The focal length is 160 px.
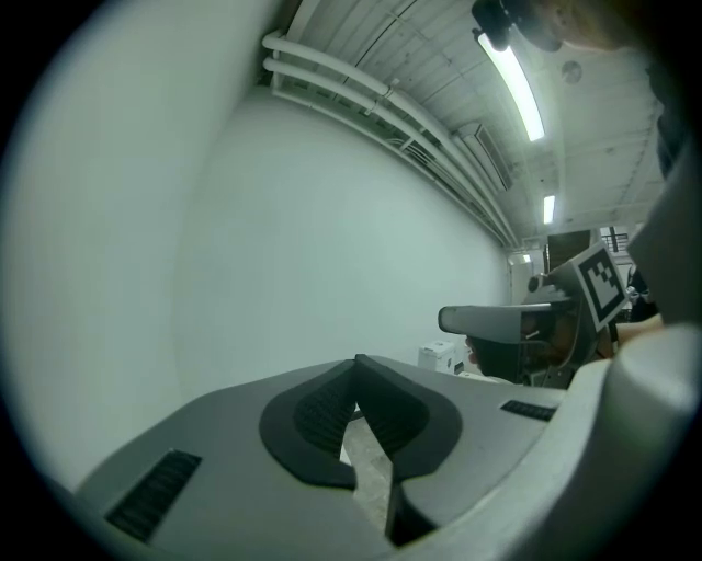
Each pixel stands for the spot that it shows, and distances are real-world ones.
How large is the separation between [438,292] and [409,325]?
1.772ft

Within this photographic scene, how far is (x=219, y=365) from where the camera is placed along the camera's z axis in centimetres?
68.3

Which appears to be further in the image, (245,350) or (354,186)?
(354,186)

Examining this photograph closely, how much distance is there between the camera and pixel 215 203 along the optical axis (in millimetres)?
717

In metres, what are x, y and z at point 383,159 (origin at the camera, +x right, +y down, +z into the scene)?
(0.302, -1.142, 1.365)

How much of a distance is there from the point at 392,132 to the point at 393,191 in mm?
764

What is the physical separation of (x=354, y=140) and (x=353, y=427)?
2.322 m

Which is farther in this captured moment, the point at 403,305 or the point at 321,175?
the point at 403,305

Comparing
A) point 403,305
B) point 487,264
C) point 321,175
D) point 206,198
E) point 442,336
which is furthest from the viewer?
point 487,264

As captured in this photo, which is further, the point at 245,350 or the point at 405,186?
the point at 405,186

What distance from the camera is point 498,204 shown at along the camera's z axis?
6.418ft

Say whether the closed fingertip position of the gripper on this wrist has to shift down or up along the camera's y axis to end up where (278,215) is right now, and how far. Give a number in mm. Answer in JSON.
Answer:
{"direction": "up", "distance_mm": 430}

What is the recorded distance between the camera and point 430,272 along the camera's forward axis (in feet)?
5.109

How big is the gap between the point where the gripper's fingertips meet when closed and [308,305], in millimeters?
894

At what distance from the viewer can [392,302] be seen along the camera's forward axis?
1.274 meters

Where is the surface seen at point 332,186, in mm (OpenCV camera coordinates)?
(-133, -658, 1088)

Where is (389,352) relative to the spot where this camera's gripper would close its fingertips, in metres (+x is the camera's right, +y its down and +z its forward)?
(0.296, 0.532, 1.125)

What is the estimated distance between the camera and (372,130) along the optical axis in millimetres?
1264

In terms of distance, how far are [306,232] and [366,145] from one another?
3.553 feet

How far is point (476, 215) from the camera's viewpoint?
2.228 m

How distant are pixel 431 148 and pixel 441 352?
1756 millimetres

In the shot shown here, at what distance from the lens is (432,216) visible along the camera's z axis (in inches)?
65.79

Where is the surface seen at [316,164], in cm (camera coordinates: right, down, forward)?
(-25.0, -81.2, 102.9)

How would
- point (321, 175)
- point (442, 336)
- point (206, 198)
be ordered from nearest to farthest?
point (206, 198), point (321, 175), point (442, 336)

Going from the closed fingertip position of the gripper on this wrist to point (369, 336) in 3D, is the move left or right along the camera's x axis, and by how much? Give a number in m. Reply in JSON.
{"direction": "right", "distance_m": 0.117}

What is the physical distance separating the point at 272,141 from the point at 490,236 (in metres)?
3.972

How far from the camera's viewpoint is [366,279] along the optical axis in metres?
1.172
